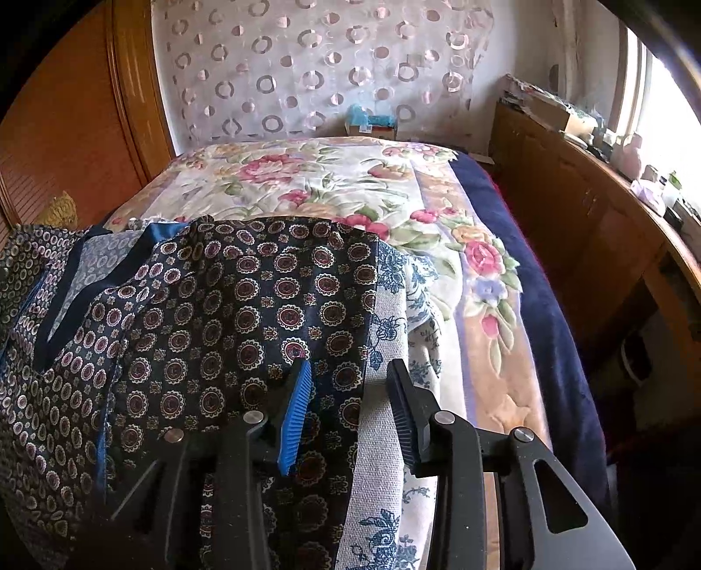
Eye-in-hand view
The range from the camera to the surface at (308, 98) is 1.44 meters.
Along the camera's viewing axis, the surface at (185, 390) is 0.12 meters out.
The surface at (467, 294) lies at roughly 0.51 meters from the camera.
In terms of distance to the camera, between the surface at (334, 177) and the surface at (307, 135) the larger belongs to the surface at (307, 135).
